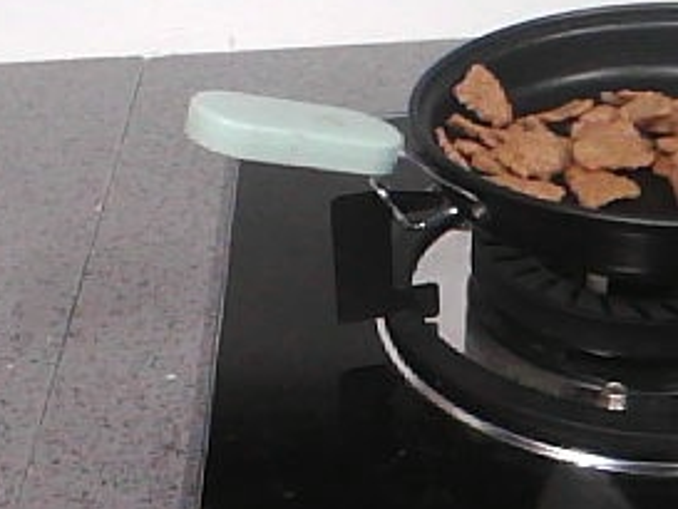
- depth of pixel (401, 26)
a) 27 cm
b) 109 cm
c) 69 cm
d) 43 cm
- c
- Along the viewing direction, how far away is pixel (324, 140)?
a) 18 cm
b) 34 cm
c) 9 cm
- b
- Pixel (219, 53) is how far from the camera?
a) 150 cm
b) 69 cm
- b
